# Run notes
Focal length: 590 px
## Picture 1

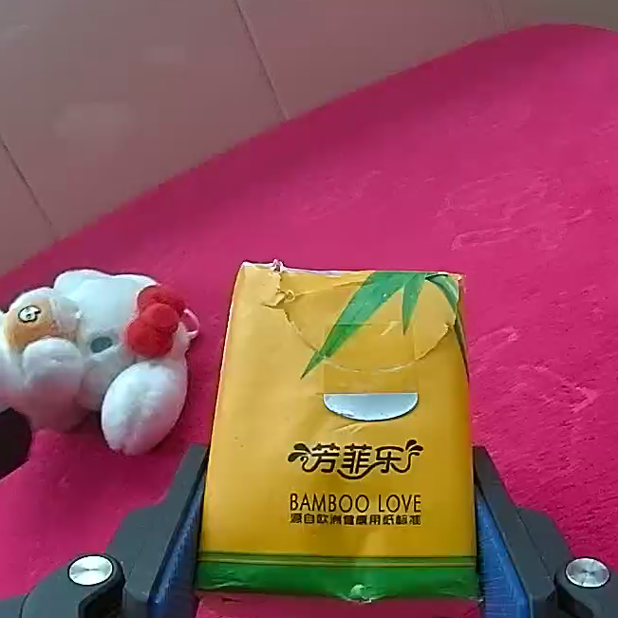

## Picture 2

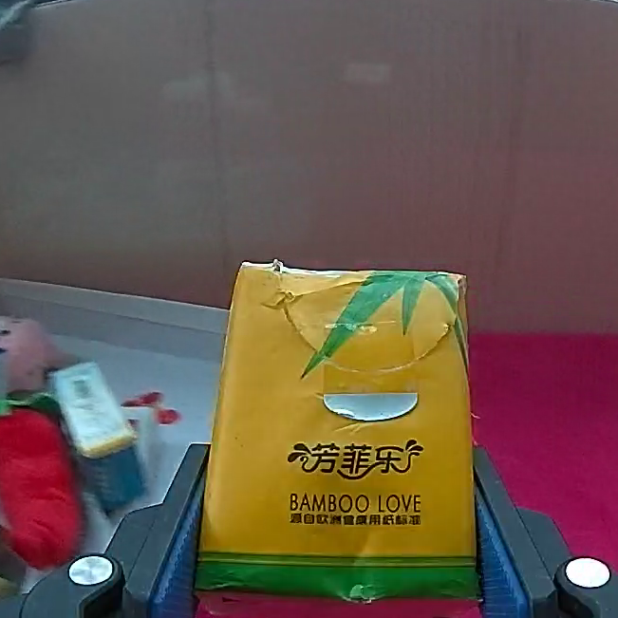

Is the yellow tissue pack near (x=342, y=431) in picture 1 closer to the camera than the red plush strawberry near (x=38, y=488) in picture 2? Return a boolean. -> true
